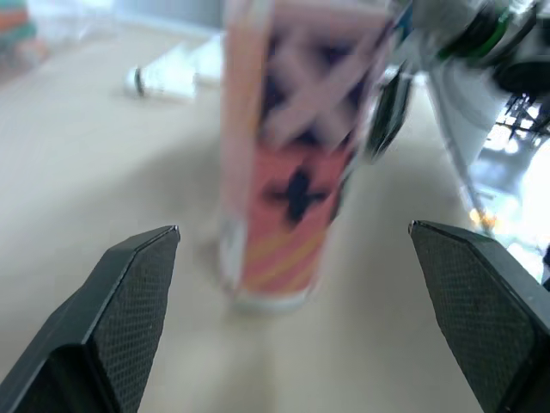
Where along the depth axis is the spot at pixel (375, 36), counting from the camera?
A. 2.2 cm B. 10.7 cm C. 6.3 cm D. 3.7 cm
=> B
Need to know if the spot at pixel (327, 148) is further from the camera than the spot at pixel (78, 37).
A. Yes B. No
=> B
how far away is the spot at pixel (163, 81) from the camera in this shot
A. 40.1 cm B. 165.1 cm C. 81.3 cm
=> A
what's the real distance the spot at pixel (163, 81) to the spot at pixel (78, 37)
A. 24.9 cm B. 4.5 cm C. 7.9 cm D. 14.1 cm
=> A
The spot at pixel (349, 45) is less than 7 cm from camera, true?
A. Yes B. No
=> B
